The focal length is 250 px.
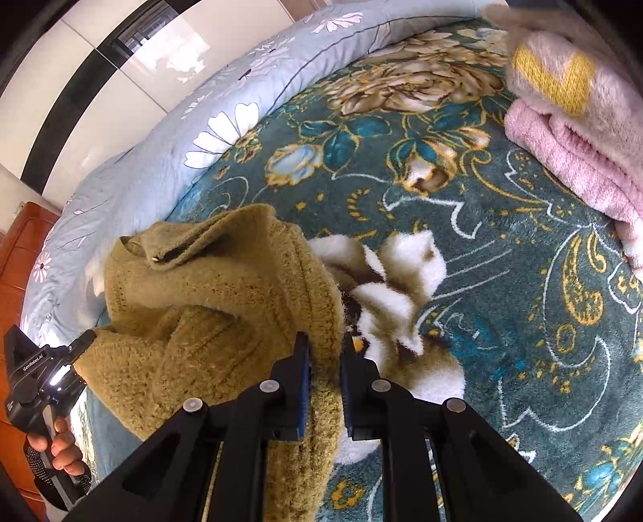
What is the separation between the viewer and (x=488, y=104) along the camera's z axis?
162mm

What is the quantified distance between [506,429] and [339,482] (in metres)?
0.106

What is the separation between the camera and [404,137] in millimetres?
191

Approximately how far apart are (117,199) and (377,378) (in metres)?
1.009

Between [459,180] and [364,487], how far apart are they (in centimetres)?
21.9

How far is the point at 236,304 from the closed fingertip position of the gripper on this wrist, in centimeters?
6.2

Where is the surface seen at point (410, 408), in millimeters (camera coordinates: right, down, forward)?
(27, 40, 64)

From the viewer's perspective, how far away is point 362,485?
4.33 inches

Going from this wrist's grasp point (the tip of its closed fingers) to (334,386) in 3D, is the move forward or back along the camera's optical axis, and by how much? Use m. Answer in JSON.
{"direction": "back", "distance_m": 0.027}

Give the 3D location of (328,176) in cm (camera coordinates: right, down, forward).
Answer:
(0.7, -9.3, 21.4)

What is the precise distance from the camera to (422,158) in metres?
0.175

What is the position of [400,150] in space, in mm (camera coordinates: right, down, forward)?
(69, -110, 187)

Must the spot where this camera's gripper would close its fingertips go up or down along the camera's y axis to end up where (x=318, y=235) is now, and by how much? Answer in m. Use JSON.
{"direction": "up", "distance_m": 0.070}

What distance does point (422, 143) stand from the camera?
7.07 inches

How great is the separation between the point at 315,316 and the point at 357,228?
3.46 inches

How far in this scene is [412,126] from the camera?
193 mm

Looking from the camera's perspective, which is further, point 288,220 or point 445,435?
point 288,220

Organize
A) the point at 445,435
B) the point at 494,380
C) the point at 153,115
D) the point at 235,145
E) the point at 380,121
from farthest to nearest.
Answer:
the point at 153,115 → the point at 235,145 → the point at 380,121 → the point at 494,380 → the point at 445,435

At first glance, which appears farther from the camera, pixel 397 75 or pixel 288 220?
pixel 397 75

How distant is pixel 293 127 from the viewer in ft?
0.919

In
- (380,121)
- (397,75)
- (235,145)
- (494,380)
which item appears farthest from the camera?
(235,145)

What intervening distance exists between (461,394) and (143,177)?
70.2 centimetres

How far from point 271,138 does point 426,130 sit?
205 millimetres

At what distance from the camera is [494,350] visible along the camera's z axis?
10.8 cm

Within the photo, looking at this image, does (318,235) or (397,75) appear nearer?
(318,235)

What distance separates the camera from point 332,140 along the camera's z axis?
233 mm

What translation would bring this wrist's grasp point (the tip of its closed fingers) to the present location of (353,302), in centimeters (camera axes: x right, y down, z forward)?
(2.0, -2.0, 3.0)
